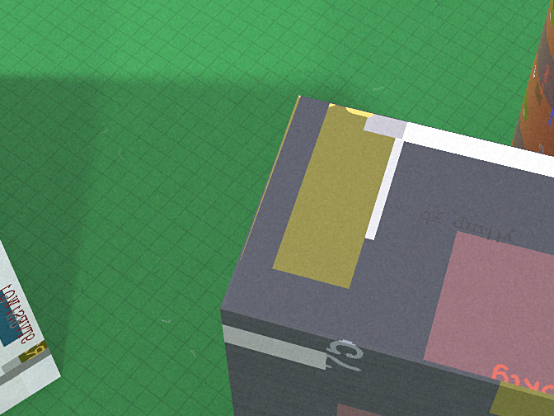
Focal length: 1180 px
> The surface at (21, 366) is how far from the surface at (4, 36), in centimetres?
20.0 centimeters
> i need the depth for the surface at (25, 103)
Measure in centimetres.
58.3 centimeters
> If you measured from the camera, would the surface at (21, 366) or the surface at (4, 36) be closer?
the surface at (21, 366)
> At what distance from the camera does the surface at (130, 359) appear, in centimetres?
51.2 centimeters
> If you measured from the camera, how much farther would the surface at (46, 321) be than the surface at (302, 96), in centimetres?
21.3 centimeters
